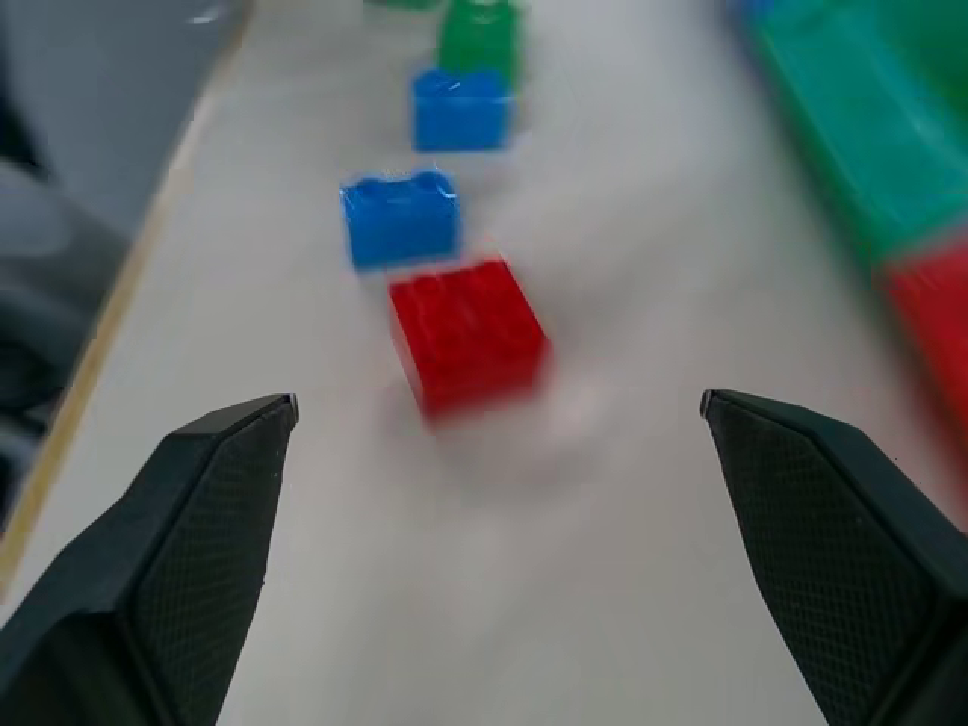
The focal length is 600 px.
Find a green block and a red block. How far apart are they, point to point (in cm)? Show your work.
Green block: pixel (478, 29), depth ≈ 22.0 cm
Red block: pixel (472, 344), depth ≈ 14.3 cm
Difference in the image plane ≈ 11.8 cm
Depth difference = 22.0 - 14.3 = 7.7 cm
Total distance = √(difference in the image plane² + depth difference²) = √(11.8² + 7.7²) = 14.1 cm
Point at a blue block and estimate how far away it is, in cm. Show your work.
Pixel: (401, 220)
Edge pixels: (348, 227), (459, 209)
Apparent span = √((459 - 348)² + (227 - 209)²) = 112 px
Physical span ≈ 3.1 cm
Distance = focal length · physical span / apparent span = 600 · 3.1 / 112 = 16.6 cm
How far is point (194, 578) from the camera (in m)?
0.064
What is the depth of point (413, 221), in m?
0.168
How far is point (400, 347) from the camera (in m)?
0.154
